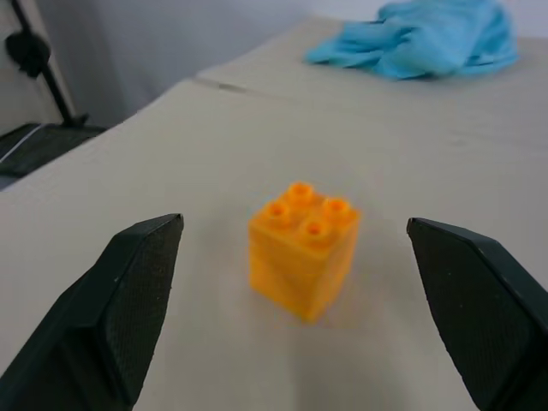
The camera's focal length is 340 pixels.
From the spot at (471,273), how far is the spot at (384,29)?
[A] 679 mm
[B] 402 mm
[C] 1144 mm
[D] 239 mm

B

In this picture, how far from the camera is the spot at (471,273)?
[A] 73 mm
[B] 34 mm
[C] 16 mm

A

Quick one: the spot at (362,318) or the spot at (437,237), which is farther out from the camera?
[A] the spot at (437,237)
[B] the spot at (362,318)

B

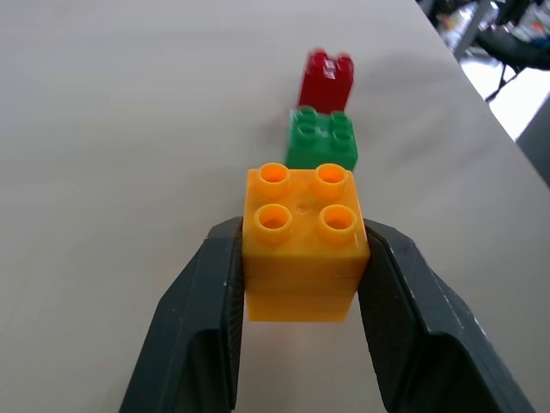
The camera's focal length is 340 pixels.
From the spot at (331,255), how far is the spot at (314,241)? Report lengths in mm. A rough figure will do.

6 mm

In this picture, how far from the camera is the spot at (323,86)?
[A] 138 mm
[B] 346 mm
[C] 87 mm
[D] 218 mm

D

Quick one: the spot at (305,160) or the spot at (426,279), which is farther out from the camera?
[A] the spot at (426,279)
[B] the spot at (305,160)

B

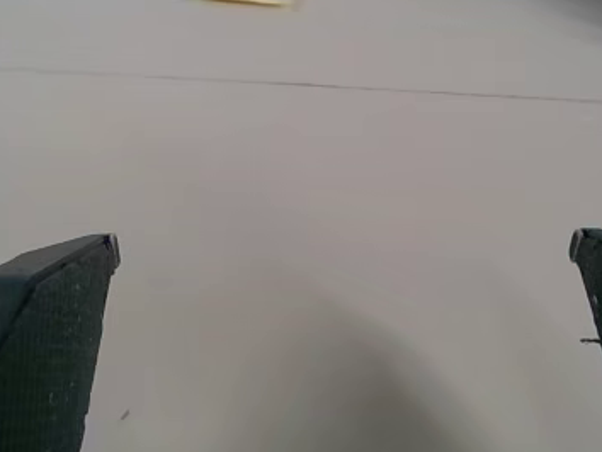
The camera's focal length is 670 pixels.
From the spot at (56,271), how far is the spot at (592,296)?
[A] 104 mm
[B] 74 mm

B

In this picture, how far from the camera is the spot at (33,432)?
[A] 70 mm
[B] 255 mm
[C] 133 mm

A

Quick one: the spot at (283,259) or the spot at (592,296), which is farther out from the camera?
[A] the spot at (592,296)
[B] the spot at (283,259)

B

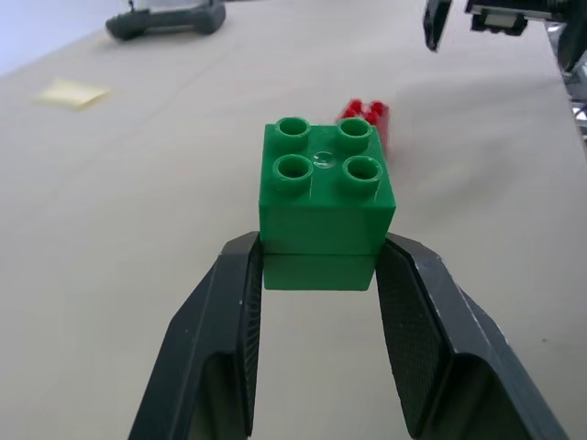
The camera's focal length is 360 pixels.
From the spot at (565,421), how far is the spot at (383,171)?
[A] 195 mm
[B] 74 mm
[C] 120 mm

C

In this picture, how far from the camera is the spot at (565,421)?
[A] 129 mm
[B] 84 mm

A

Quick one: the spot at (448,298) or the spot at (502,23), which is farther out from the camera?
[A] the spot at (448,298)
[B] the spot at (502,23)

B

